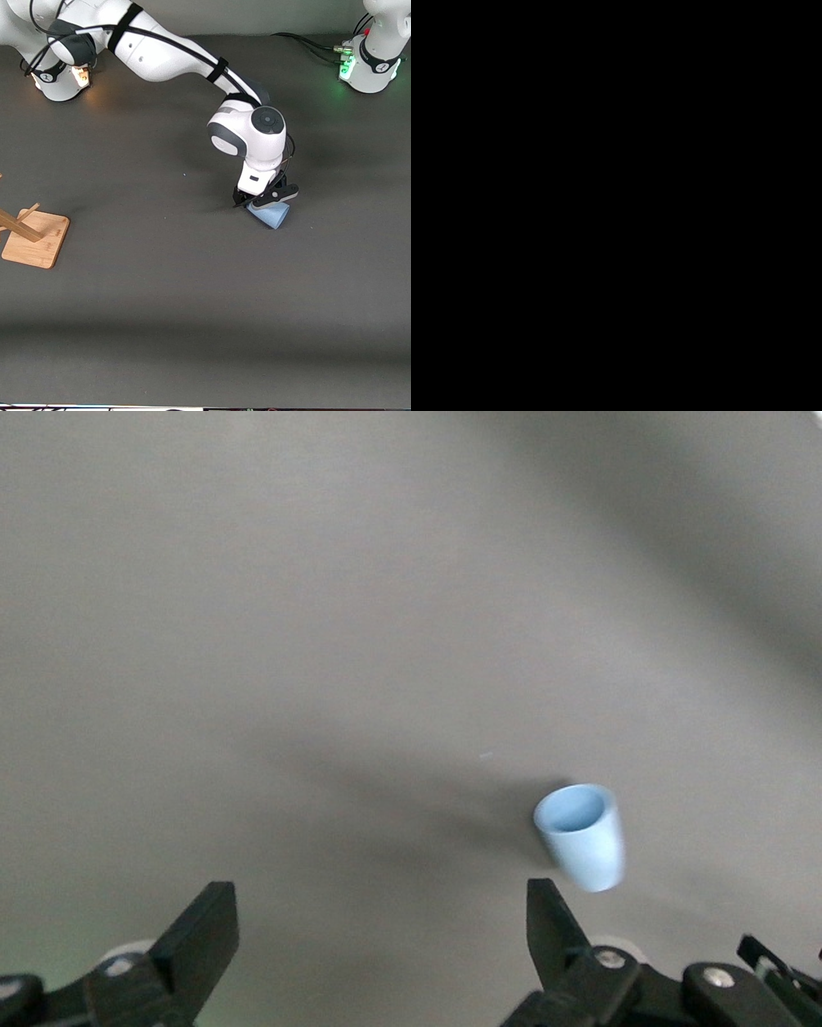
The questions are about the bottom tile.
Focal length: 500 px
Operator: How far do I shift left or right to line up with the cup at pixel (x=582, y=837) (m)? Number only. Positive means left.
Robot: -0.183
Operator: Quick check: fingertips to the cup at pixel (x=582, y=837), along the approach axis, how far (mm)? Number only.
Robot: 343
